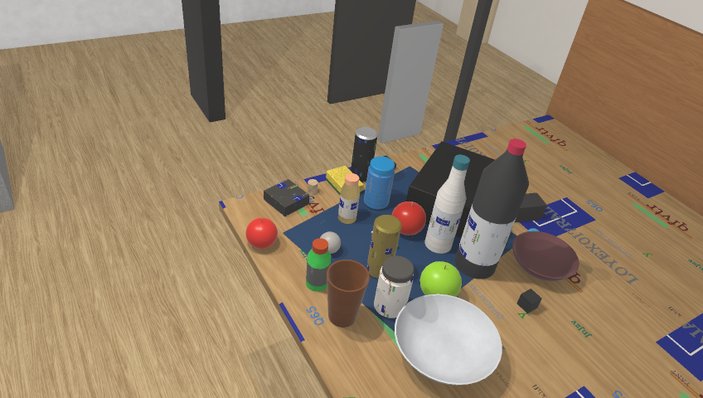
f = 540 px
Operator: What's the depth to the jar at [394, 286]? I need it in cm.
Robot: 95.9 cm.
Operator: What's the depth to the bottle at [317, 265]? I need it in cm.
Robot: 100.8 cm.
Operator: What's the depth to the cube at [529, 301]? I need it in cm.
Robot: 105.1 cm.
Operator: What's the depth to the spot at pixel [296, 197]? I need it in cm.
Robot: 122.4 cm.
Operator: What's the depth to the spot at pixel [554, 132]? I need it in cm.
Robot: 163.2 cm.
Operator: What's the depth to the spot at pixel [544, 233]? I need it in cm.
Robot: 119.5 cm.
